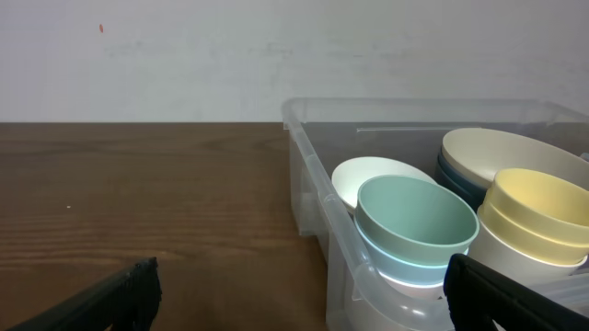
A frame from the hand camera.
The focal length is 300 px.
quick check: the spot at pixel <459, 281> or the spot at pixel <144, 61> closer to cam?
The spot at pixel <459, 281>, by the look of it.

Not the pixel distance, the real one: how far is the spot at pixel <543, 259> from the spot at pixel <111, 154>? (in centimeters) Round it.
It comes to 54 cm.

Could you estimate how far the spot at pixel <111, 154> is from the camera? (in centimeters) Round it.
Depth: 47 cm.

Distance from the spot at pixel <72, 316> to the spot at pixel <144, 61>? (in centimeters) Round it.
Roughly 56 cm.

